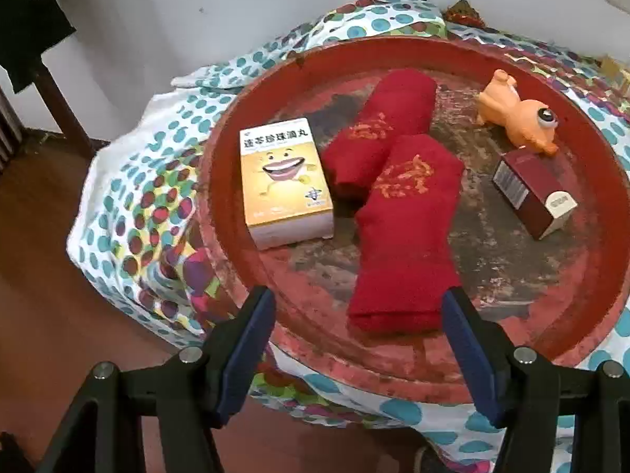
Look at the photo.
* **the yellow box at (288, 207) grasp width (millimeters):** 51
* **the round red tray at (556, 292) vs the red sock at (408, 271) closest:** red sock
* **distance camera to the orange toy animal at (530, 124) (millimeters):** 219
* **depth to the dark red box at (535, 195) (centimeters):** 19
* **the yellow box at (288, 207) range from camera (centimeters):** 18
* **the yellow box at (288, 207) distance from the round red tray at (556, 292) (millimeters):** 178
